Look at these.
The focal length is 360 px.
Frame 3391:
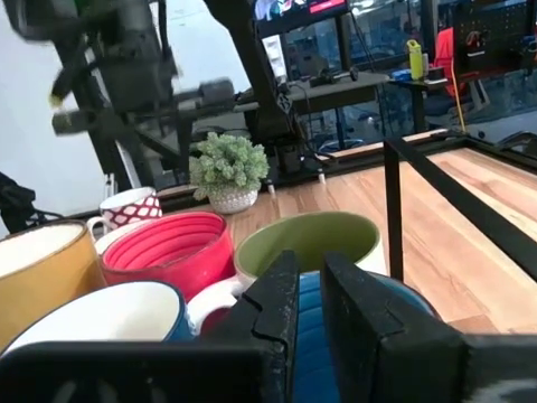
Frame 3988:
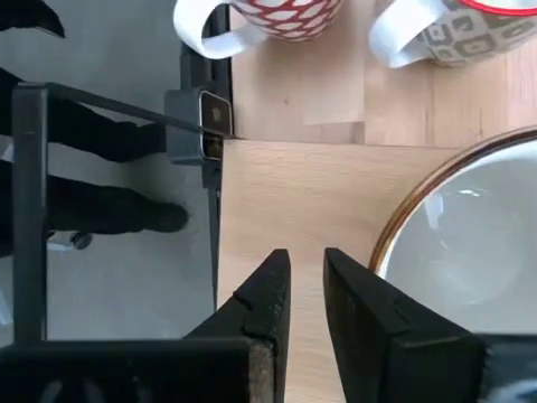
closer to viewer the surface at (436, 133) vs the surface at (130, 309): the surface at (436, 133)
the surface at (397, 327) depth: 0.06 m
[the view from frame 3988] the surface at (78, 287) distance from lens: 1.32 m
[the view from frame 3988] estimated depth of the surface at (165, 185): 1.20 m
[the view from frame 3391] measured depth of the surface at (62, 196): 3.01 m
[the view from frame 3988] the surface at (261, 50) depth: 0.26 m
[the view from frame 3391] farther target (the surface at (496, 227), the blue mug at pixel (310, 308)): the blue mug at pixel (310, 308)
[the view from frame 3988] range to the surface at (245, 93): 0.27 m
